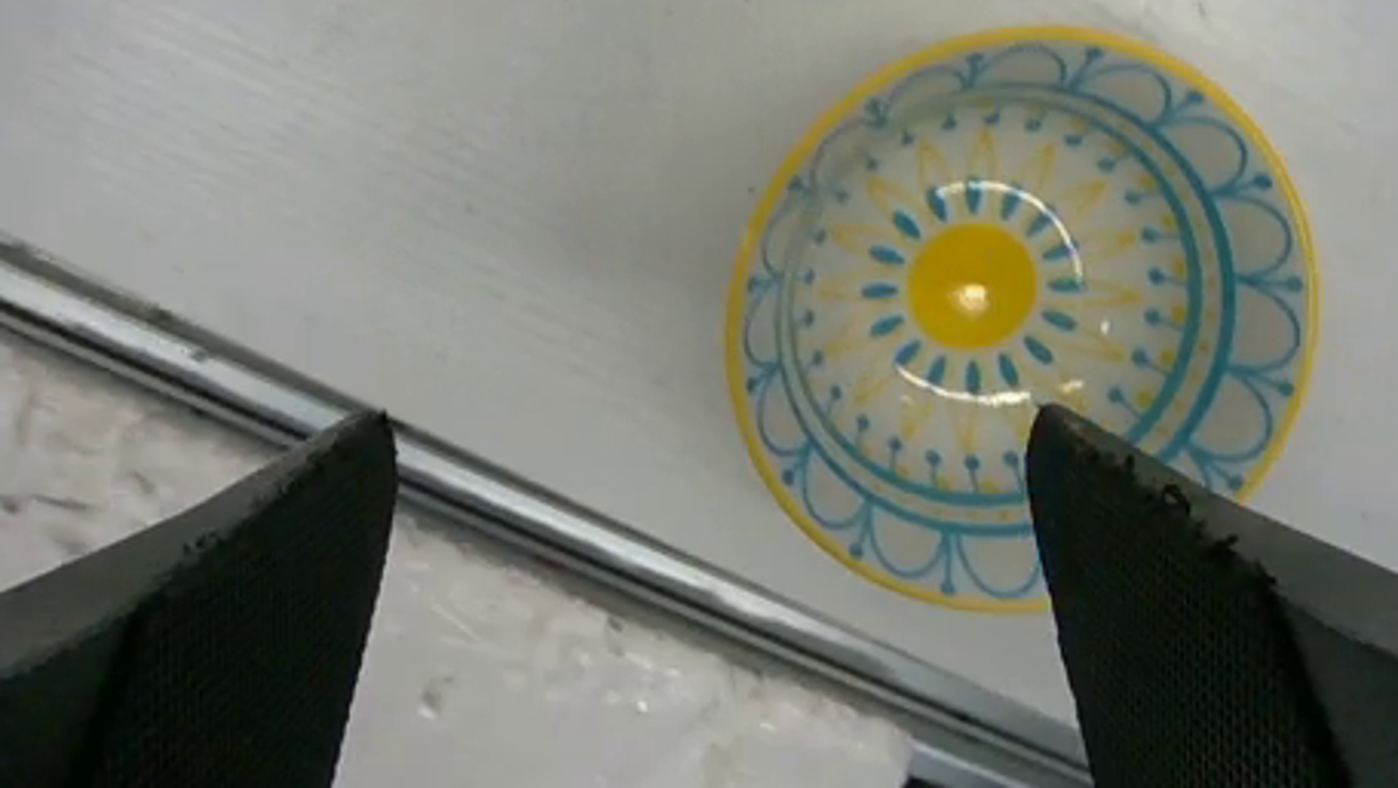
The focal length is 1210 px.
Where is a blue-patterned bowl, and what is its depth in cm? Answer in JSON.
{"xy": [1028, 219], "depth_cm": 28.7}
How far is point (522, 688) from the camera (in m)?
0.311
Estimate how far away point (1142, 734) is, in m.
0.113
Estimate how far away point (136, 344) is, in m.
0.298
